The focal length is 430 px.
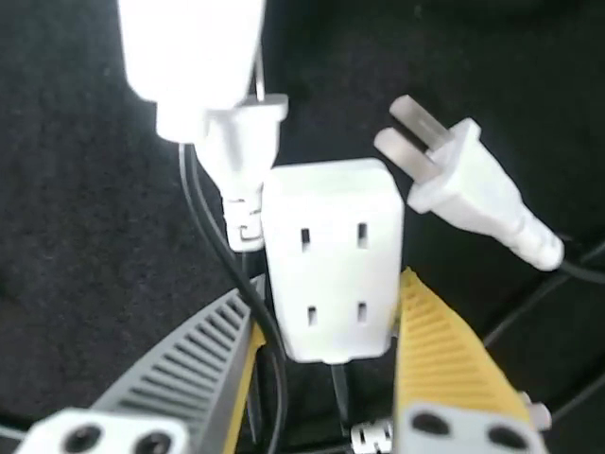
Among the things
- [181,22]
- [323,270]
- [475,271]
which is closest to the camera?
[181,22]

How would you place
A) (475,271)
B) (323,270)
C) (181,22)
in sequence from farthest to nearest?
(475,271) > (323,270) > (181,22)

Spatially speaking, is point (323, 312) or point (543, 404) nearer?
point (323, 312)

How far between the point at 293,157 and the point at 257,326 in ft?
0.146

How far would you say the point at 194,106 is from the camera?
0.080 meters

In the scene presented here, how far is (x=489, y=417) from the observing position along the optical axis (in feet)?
0.241

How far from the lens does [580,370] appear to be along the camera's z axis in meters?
0.136

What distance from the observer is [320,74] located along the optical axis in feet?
0.340

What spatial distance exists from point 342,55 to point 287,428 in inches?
4.58

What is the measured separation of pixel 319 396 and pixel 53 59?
0.120 meters

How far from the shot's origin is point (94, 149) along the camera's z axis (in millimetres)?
110

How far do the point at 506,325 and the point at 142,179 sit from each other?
0.112 meters

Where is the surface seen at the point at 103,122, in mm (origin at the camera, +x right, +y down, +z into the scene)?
(-47, -25, 107)

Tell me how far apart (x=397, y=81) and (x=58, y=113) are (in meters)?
0.084

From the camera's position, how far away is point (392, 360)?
0.133 m

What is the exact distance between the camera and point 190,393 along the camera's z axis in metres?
0.084

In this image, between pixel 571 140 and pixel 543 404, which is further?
pixel 543 404

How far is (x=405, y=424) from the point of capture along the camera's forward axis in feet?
0.243

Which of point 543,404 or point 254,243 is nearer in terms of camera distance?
point 254,243

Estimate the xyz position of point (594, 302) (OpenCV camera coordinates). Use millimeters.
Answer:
(89, 24, 127)

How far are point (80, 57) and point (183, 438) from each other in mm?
87

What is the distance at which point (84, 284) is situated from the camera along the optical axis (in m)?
0.123

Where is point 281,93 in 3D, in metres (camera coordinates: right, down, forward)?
(-0.003, -0.031, 0.105)
